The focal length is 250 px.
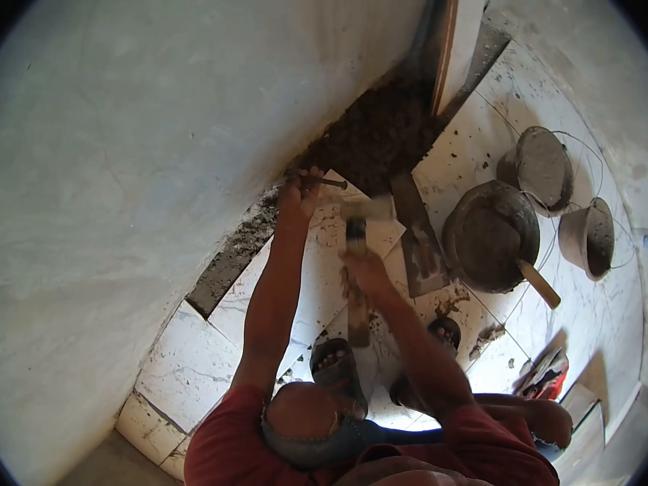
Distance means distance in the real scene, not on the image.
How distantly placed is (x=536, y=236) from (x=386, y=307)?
398 mm

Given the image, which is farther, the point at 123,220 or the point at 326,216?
the point at 326,216

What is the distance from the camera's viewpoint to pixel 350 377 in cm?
53.3

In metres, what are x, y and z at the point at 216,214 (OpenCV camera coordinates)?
(-0.179, -0.048, 0.389)

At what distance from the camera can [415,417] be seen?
1.923ft

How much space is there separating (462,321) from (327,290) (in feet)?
1.242

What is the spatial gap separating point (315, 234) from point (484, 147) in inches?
20.81

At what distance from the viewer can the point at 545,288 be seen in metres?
0.353

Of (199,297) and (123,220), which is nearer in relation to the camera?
(123,220)

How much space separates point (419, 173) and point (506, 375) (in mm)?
709

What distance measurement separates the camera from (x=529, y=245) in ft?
1.387

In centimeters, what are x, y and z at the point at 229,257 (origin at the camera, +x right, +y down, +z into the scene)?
(-23.9, 3.6, 60.0)

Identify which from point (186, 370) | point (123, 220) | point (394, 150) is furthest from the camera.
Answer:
point (186, 370)

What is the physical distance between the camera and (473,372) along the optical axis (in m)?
0.576

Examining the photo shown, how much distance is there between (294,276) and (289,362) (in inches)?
11.20

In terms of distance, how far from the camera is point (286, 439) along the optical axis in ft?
0.651

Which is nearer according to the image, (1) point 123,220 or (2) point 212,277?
(1) point 123,220

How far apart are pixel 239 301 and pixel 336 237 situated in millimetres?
289

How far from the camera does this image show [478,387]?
0.576m

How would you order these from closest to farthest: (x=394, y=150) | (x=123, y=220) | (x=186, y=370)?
(x=123, y=220)
(x=394, y=150)
(x=186, y=370)

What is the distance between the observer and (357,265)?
1.381 feet

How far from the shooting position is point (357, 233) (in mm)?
457

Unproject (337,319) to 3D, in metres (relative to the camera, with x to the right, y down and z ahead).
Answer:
(0.033, 0.185, 0.581)
